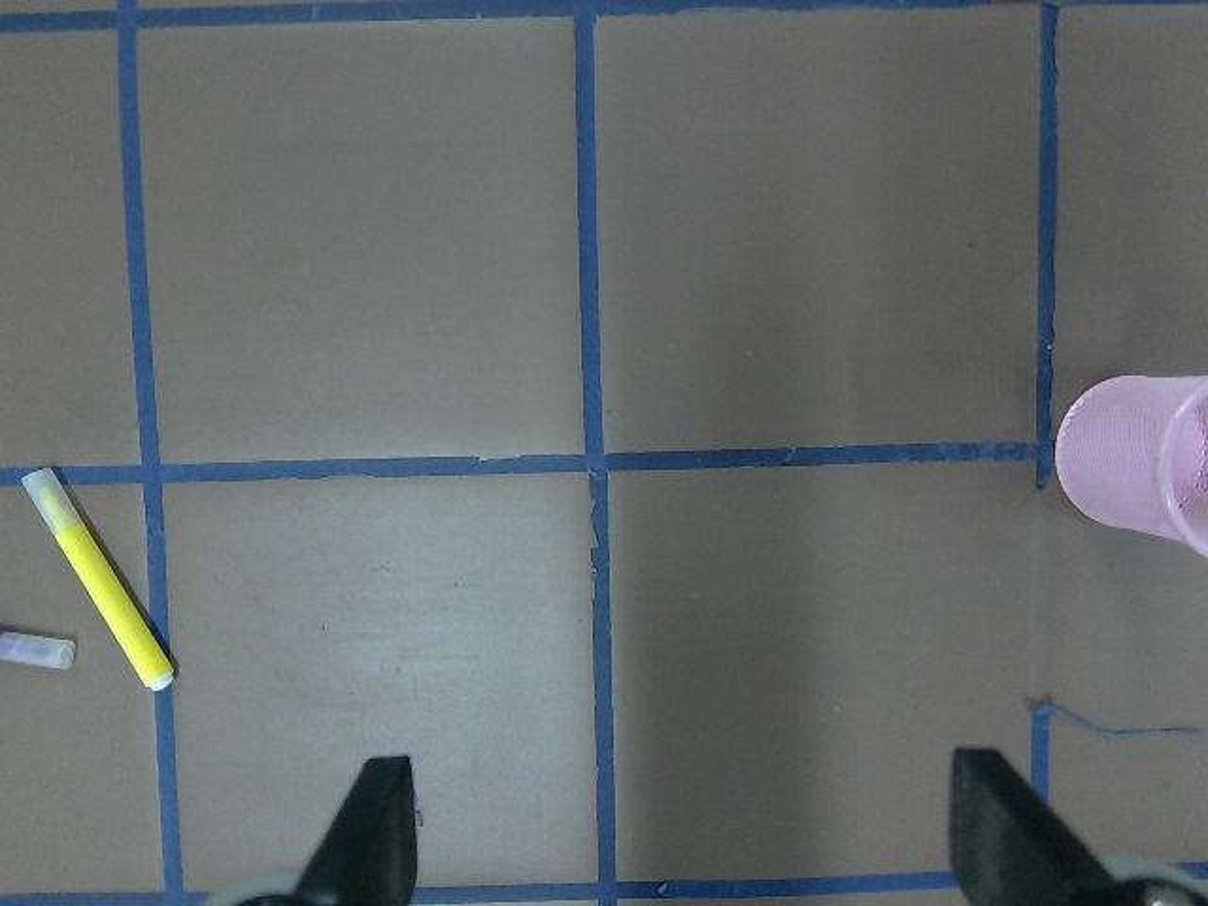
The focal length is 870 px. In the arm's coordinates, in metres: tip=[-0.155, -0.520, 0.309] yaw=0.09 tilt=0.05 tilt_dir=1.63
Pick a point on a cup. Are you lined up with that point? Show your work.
Cup: pixel (1135, 433)
Spot straight below the gripper: (631, 528)
Gap right in the picture ≈ 0.229 m
Gap up in the picture ≈ 0.051 m
Picture right, in the arm's axes = (cos(yaw), sin(yaw)) = (cos(0.09), sin(0.09)) = (0.996, 0.090)
Picture up, in the arm's axes = (-sin(yaw), cos(yaw)) = (-0.090, 0.996)
Move = gap right × picture right + gap up × picture up = 0.229 × (0.996, 0.090) + 0.051 × (-0.090, 0.996) = (0.223, 0.071) m
Target = tip + move = (-0.155, -0.520) + (0.223, 0.071) = (0.068, -0.449) m
Distance to move = √(0.223² + 0.071²) = 0.234 m
Lined up (within 0.02 m)? 0.234 ≥ 0.02, so no
